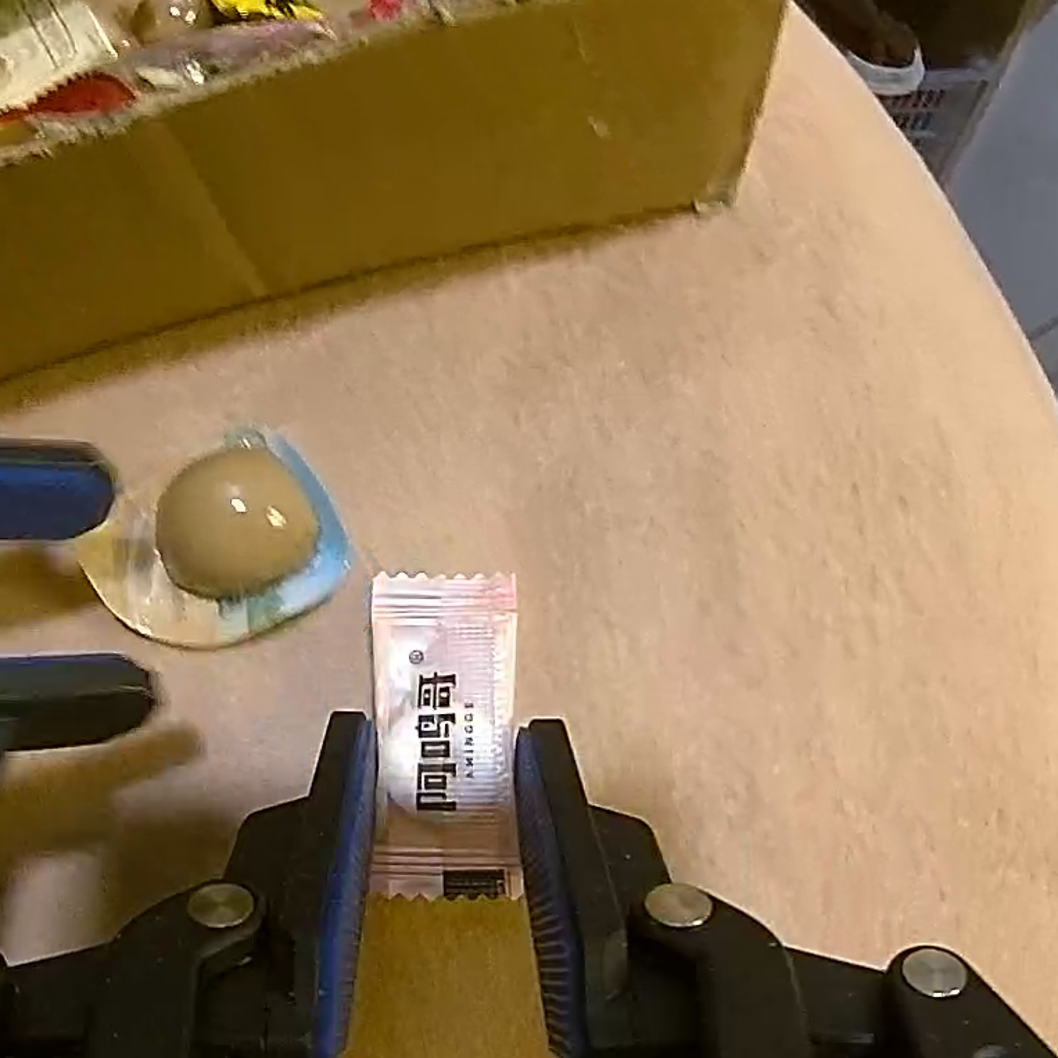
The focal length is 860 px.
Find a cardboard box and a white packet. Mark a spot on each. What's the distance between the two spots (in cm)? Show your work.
Cardboard box: pixel (595, 104), depth: about 12.4 cm
White packet: pixel (441, 635), depth: about 12.6 cm
Gap across the image: about 8.7 cm
Depth gap = 12.6 - 12.4 = 0.2 cm
Distance = sqrt(gap across the image^2 + depth gap^2) = sqrt(8.7^2 + 0.2^2) = 8.7 cm
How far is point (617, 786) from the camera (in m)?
0.13
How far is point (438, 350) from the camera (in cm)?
15.5
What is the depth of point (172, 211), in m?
0.13
